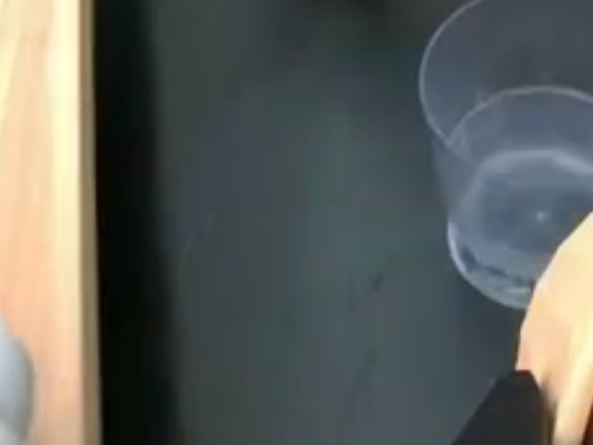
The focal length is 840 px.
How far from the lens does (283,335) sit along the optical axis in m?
0.295

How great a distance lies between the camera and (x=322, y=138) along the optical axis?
340 mm

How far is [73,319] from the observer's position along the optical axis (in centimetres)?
25.8

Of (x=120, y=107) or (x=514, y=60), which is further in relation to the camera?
(x=120, y=107)

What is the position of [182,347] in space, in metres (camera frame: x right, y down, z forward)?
(-0.037, 0.043, 0.300)

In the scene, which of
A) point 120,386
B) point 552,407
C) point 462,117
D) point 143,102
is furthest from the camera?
point 143,102

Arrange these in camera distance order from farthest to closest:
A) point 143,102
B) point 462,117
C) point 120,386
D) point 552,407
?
1. point 143,102
2. point 120,386
3. point 462,117
4. point 552,407

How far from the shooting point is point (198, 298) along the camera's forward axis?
0.310m

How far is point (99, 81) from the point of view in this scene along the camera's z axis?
15.07 inches

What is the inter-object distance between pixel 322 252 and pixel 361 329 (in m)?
0.036

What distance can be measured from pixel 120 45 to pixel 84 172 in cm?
11.3

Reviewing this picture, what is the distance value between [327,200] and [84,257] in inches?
3.62

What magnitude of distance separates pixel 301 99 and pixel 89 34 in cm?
8.2

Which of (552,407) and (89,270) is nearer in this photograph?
(552,407)

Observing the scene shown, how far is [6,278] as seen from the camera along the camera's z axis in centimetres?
27.4

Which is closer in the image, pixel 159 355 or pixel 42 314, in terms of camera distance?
pixel 42 314

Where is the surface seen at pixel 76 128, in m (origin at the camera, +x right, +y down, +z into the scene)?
(-0.071, -0.031, 0.305)

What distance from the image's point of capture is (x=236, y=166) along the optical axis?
341mm

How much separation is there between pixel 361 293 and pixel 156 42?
159 millimetres

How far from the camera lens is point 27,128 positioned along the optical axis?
311 millimetres

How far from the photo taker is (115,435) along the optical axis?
288mm

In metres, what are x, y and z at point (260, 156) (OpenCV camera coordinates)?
(-0.012, -0.026, 0.341)

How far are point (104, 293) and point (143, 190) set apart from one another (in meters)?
0.046
